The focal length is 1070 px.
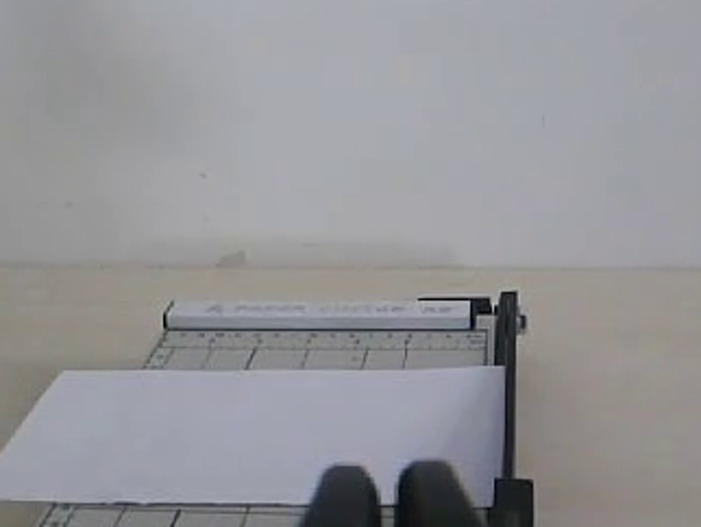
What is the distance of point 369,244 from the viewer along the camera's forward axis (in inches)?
27.76

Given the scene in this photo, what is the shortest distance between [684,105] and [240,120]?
273mm

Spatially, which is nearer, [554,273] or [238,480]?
[238,480]

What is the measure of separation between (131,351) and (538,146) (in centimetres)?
27.4

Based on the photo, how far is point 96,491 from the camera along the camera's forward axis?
446 mm

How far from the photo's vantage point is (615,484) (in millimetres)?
483

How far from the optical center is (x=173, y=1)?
65.4 cm

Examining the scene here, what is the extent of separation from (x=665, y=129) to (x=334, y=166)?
206mm

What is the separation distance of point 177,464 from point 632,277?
1.114ft

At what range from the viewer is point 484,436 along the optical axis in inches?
18.06

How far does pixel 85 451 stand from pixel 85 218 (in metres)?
0.286

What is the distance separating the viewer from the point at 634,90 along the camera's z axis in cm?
63.2

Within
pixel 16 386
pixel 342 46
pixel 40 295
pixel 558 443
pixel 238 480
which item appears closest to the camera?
pixel 238 480

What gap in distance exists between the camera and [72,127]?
70.1cm

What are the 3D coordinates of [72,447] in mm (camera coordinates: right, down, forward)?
(-121, 80, 477)

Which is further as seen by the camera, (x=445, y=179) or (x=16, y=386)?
(x=445, y=179)

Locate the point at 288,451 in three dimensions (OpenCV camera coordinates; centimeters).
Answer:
(-2.6, 8.0, 46.0)

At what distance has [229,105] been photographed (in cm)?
67.7

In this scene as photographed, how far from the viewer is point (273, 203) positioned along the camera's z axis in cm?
70.3

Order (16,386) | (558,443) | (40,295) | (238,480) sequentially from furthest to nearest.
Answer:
(40,295) > (16,386) > (558,443) > (238,480)

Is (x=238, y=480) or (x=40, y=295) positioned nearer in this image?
(x=238, y=480)

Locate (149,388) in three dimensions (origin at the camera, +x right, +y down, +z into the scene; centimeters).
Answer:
(-9.6, 6.0, 52.0)

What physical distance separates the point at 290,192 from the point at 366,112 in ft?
0.249
